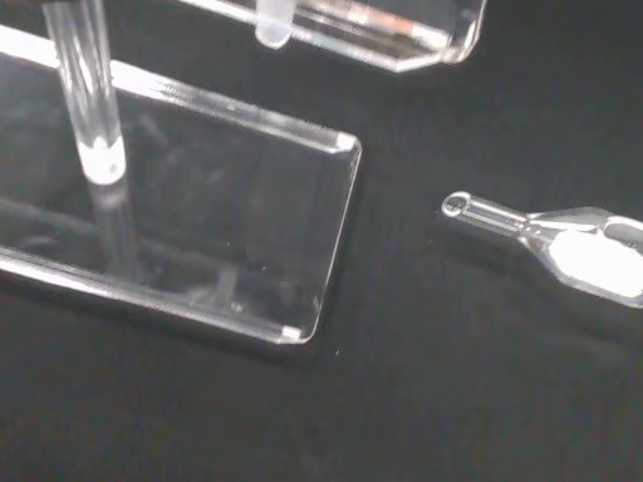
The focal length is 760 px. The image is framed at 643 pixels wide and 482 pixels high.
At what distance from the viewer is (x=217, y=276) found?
308 mm

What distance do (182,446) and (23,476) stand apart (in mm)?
54

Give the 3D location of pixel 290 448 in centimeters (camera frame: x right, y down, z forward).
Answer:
(-1.1, 7.8, 29.0)

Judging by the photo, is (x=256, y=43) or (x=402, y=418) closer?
(x=402, y=418)

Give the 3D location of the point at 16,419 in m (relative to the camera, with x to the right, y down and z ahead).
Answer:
(-0.107, 0.063, 0.278)

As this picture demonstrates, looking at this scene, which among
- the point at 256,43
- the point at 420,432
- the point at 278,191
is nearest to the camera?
the point at 420,432

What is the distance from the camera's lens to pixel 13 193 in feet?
1.00

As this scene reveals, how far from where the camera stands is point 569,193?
0.35 meters

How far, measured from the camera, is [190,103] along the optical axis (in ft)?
1.09

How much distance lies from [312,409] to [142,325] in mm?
72

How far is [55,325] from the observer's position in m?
0.29

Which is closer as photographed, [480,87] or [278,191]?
[278,191]

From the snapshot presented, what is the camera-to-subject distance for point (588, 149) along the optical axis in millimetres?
364

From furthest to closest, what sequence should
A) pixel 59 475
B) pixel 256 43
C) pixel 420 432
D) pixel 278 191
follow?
pixel 256 43
pixel 278 191
pixel 420 432
pixel 59 475

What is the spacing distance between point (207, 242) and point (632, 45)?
244mm

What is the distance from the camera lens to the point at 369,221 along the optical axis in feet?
1.08

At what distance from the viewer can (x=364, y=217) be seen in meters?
0.33

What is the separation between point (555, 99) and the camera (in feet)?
1.22

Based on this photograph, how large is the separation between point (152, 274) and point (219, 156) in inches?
2.31

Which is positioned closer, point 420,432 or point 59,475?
point 59,475

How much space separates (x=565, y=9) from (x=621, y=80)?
0.05m

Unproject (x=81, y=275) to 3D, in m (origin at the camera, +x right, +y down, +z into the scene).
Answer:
(-0.092, 0.013, 0.299)

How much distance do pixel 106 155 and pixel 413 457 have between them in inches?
6.53
